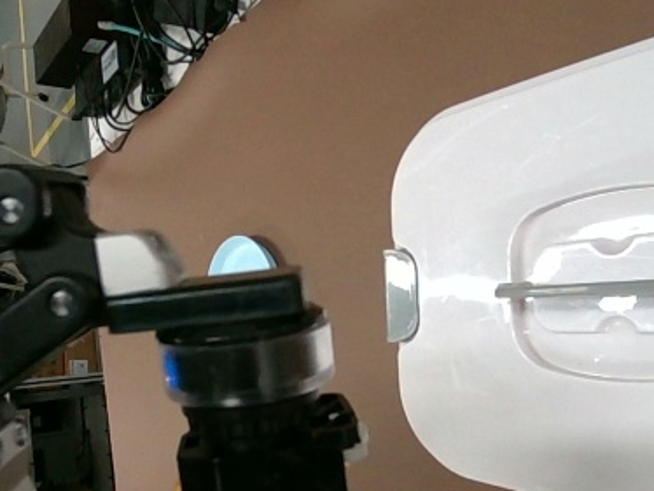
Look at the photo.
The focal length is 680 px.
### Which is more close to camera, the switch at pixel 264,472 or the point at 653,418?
switch at pixel 264,472

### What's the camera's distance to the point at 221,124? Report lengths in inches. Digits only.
38.1

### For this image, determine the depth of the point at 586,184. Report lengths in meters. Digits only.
0.362

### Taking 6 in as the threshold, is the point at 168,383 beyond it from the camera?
no

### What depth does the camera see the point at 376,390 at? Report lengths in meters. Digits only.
0.708

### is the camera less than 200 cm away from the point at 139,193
yes

